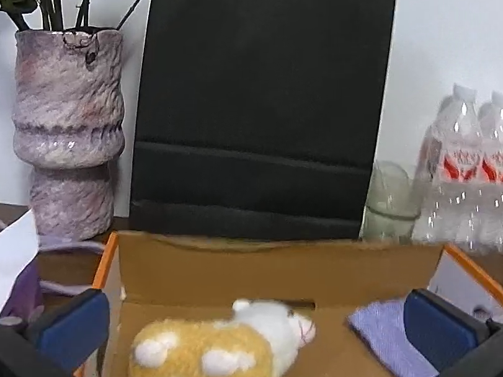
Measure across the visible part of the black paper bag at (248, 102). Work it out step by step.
Real size ≈ 24.8 cm
Edge pixels: (139, 88), (379, 120)
Apparent size = √((379 − 139)² + (120 − 88)²) = 242 px
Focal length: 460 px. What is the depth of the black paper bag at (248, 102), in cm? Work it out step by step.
Depth = focal length × real size / apparent size = 460 × 24.8 / 242 = 47.1 cm
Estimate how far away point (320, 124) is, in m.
0.47
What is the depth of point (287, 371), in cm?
34.7
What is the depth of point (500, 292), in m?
0.35
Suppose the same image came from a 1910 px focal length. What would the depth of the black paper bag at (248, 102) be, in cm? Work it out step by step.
Depth = focal length × real size / apparent size = 1910 × 24.8 / 242 = 195.7 cm
